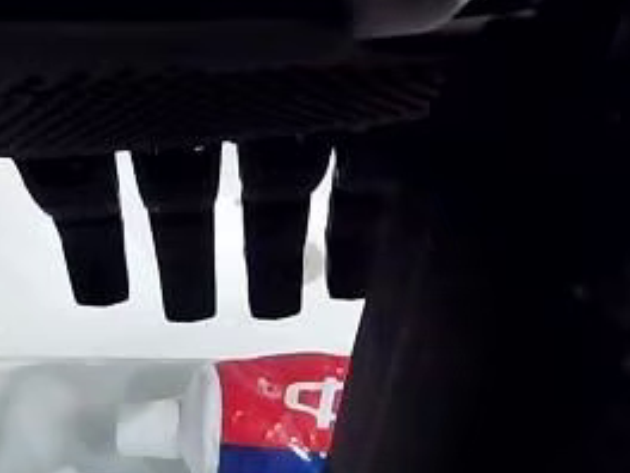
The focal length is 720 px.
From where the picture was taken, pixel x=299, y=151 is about 11.7cm away.
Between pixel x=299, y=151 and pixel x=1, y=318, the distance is 15.7cm.
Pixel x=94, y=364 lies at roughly 22.0cm from the camera.
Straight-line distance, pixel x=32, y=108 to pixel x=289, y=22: 3.0cm.
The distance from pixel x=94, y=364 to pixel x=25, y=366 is 2.1cm.
